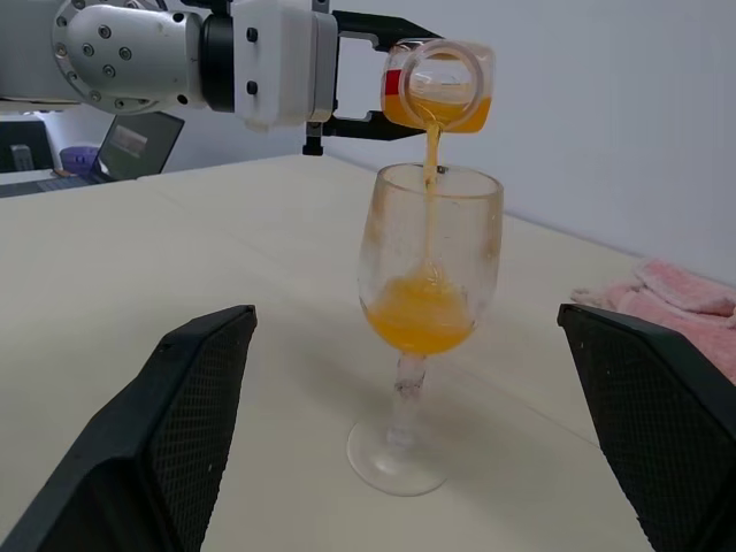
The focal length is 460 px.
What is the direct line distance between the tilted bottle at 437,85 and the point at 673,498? They're about 0.171 meters apart.
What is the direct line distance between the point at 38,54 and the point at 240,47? They're about 0.100 meters apart.
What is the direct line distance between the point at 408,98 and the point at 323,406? They're about 0.204 meters apart.
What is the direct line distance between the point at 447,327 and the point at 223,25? They're about 0.177 meters apart.
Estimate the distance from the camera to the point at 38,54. 0.211 meters.
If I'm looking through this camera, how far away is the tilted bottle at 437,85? Close to 0.192 meters.
